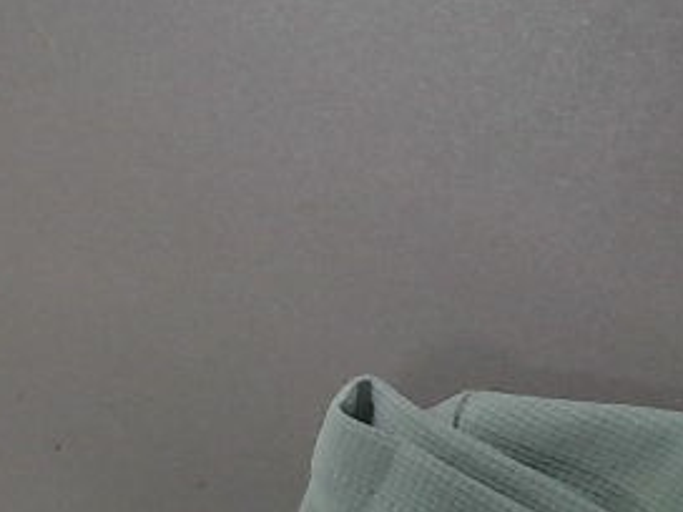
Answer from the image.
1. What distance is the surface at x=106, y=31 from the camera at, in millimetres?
I'd estimate 351 mm.
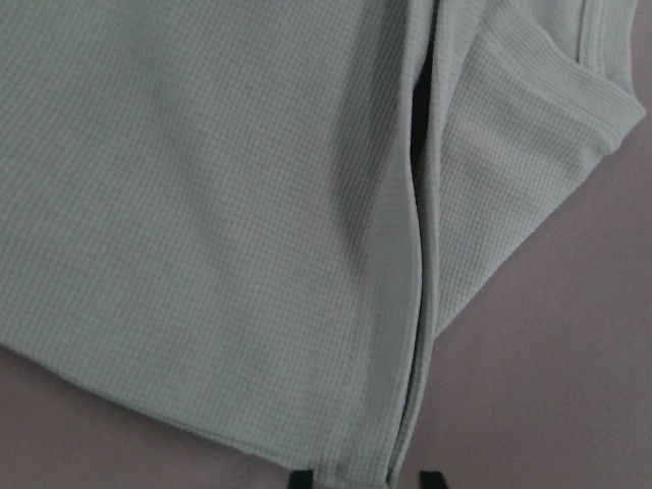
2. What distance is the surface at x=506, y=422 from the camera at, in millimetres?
I'd estimate 189 mm.
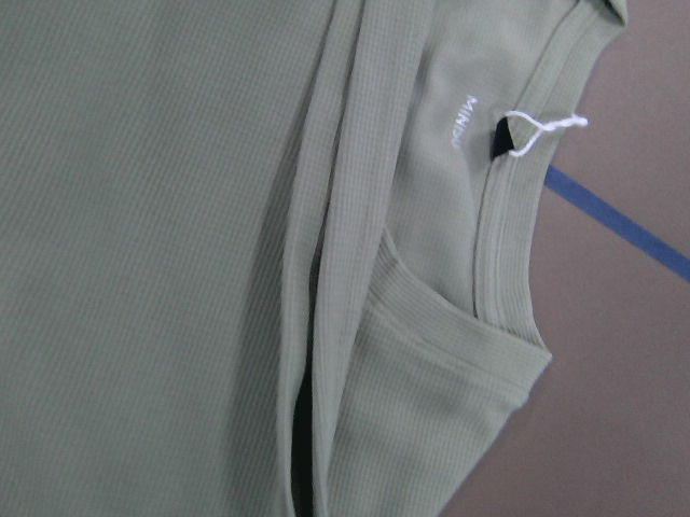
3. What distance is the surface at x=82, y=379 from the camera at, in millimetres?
I'd estimate 165 mm.
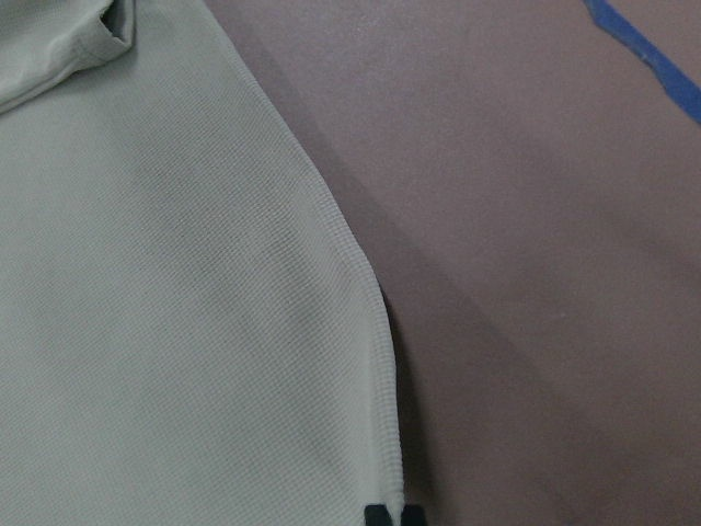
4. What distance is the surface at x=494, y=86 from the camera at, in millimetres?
I'd estimate 212 mm.
